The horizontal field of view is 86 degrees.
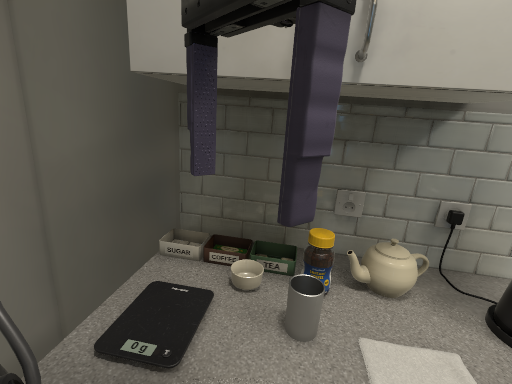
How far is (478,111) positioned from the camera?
0.754 m

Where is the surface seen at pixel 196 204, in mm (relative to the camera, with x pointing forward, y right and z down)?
(979, -212, 45)

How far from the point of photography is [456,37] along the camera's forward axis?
0.448 m

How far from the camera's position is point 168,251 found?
2.761ft

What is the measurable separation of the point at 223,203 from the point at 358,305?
52.0 cm

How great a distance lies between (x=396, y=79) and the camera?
1.571 ft

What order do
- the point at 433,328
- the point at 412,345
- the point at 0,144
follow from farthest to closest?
the point at 0,144 → the point at 433,328 → the point at 412,345

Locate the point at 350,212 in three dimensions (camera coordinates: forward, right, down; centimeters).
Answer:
(87.3, 30.1, 6.5)

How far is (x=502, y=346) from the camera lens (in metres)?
0.594

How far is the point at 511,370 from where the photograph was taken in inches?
21.13

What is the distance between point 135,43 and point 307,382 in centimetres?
71.3

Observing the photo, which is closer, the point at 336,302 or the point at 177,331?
the point at 177,331

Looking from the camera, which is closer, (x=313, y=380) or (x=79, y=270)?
(x=313, y=380)

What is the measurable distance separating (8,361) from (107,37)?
125.2 centimetres

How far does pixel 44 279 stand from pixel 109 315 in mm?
814

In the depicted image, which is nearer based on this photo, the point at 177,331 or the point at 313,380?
the point at 313,380

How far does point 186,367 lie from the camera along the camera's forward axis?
1.626 feet

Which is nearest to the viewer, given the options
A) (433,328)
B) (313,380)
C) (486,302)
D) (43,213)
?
(313,380)

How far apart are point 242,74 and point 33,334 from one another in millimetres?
1369

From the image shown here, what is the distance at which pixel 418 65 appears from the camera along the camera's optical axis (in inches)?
18.40

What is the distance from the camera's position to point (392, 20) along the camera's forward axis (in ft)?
1.498

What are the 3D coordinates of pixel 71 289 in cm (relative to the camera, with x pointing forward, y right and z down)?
(120.7, -81.2, 42.9)

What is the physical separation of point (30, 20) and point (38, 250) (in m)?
0.848
